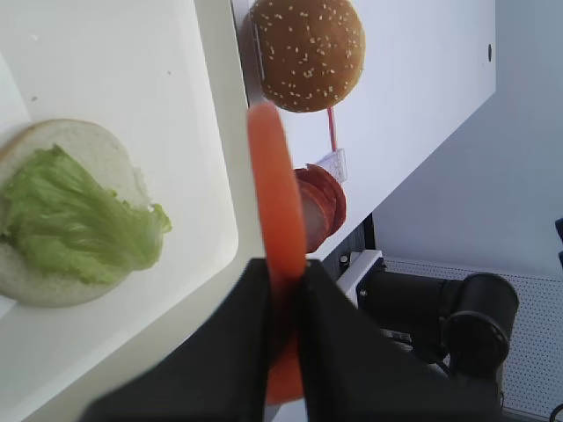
(1) Do you think the spot at pixel (227, 32) or the spot at pixel (431, 270) is closer to the camera? Tell me briefly.
Solution: The spot at pixel (227, 32) is closer.
(2) Give me the range from the camera to the spot at pixel (237, 164). [centimeters] Tell me briefly.
Solution: 32 centimeters, roughly.
(3) Distance, the spot at pixel (431, 270) to the spot at pixel (237, 164)? [centimeters] Tell me briefly.
Solution: I get 188 centimeters.
(4) What is the depth value of the spot at pixel (8, 55)? [centimeters] Tell me briefly.
Solution: Depth: 20 centimeters.
(5) Depth of the spot at pixel (326, 17) from the viewer? [centimeters] Tell me briefly.
Solution: 29 centimeters or so.
(6) I'd like the distance from the camera to the spot at pixel (127, 75). [centimeters] Tell me briefly.
Solution: Around 25 centimeters.
